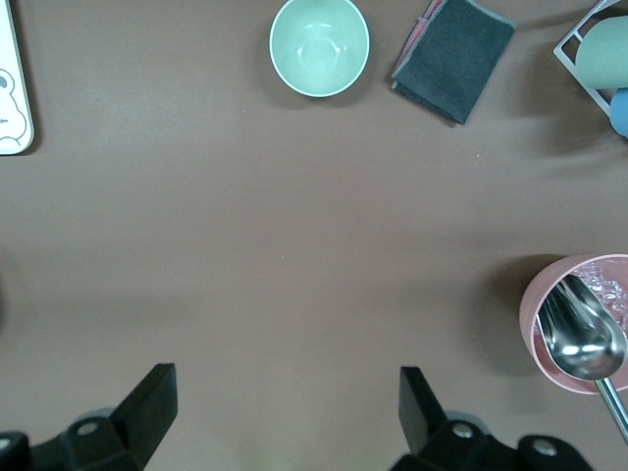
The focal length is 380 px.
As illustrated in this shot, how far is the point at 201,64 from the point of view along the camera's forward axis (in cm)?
50.2

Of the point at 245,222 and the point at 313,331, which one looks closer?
the point at 245,222

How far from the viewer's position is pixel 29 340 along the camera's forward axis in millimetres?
585

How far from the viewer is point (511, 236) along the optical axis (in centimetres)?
55.3

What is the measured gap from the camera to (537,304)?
492mm

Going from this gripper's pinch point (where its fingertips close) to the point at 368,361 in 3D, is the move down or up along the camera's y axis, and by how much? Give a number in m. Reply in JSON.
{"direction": "down", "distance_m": 0.136}

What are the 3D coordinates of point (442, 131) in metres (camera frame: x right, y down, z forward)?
(0.173, -0.145, 0.521)

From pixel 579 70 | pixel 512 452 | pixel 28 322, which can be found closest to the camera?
pixel 512 452

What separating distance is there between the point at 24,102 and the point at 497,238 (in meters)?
0.68

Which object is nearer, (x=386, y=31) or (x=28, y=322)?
(x=386, y=31)

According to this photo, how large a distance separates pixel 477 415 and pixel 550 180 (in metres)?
0.39

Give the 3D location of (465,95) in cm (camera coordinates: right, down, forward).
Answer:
(19.4, -18.5, 49.3)

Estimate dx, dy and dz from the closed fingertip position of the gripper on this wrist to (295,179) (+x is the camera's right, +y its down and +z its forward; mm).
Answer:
(-18, -141, 371)

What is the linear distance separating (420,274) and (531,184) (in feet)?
0.66

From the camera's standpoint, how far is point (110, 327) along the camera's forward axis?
1.906 ft

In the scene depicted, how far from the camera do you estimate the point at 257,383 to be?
60.2 centimetres

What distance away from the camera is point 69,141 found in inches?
20.54

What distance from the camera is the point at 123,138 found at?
0.52 m

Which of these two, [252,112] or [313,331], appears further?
[313,331]

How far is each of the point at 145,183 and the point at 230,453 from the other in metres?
0.46

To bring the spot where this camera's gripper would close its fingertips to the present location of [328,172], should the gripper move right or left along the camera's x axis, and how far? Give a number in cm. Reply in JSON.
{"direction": "right", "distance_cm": 2.7}

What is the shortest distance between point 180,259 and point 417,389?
49.1 cm

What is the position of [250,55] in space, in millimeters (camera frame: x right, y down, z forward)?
(-87, -240, 500)

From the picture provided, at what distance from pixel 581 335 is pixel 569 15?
1.405 feet

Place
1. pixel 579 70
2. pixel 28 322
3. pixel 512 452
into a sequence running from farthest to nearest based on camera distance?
pixel 28 322 > pixel 579 70 > pixel 512 452

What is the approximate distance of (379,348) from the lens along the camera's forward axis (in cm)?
59.1

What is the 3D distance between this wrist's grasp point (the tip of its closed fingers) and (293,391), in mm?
480
